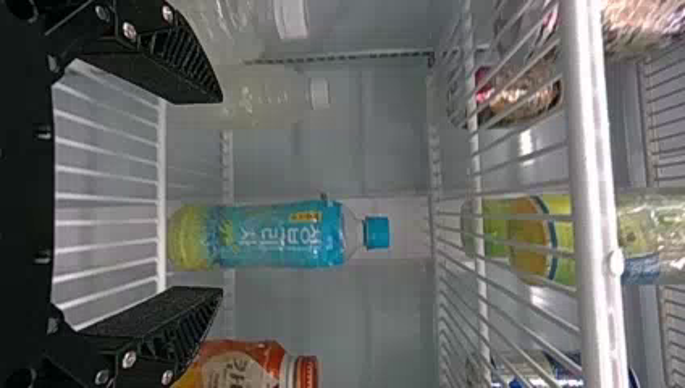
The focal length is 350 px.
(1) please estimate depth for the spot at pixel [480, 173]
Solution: 28.2cm.
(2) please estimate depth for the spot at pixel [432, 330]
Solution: 48.5cm.
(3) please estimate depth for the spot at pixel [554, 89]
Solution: 34.6cm.
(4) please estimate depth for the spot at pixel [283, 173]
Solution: 50.2cm.
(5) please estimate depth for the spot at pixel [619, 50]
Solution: 21.1cm.
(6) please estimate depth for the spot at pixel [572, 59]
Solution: 14.3cm.
